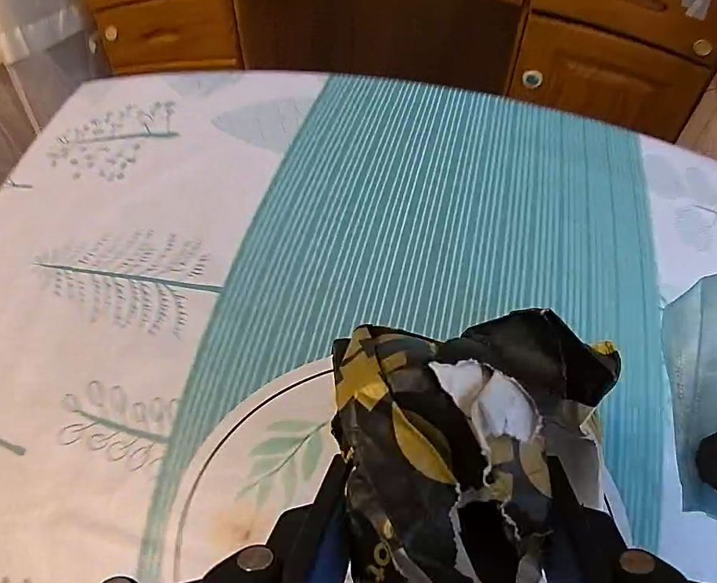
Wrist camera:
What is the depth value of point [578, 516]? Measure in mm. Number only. 78
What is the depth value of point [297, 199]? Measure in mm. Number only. 267
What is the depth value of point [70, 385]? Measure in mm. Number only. 216
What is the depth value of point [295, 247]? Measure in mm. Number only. 249
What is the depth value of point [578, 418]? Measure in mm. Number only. 97
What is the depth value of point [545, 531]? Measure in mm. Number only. 84
